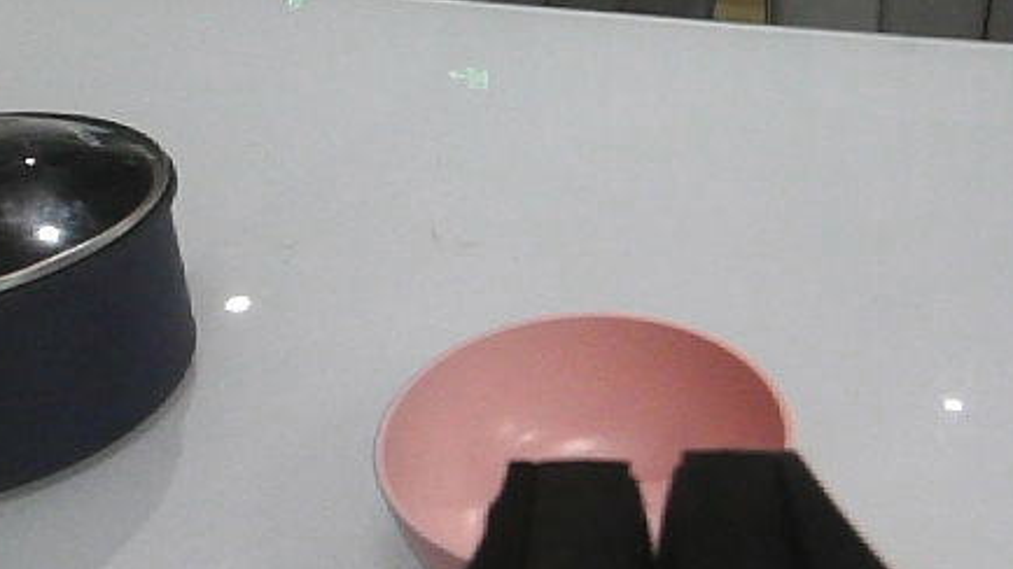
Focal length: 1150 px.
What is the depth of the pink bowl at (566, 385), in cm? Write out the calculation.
True size ≈ 13.7 cm
Edges: (378, 478), (771, 384)
Size in pixels = √((771 - 378)² + (478 - 384)²) = 404 px
Depth = focal length × true size / size in pixels = 1150 × 13.7 / 404 = 39.0 cm
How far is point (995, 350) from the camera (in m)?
0.514
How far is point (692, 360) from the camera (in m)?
0.425
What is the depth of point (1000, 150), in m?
0.698
